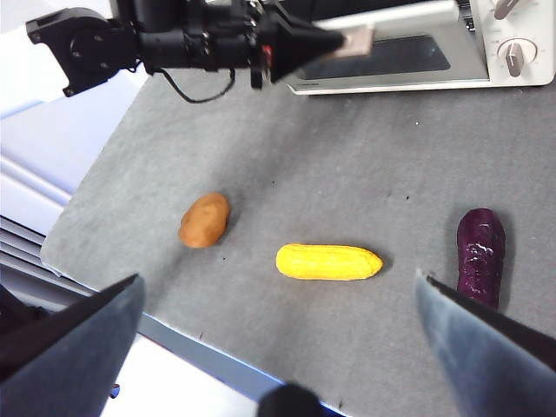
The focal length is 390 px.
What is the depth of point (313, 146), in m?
0.604
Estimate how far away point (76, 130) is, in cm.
147.8
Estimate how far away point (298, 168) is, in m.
0.597
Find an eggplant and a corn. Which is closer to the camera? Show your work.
Eggplant: pixel (481, 236), depth ~ 38.1 cm
Corn: pixel (298, 261), depth ~ 47.2 cm
Comparison: 38.1 < 47.2
Closer to the camera: eggplant
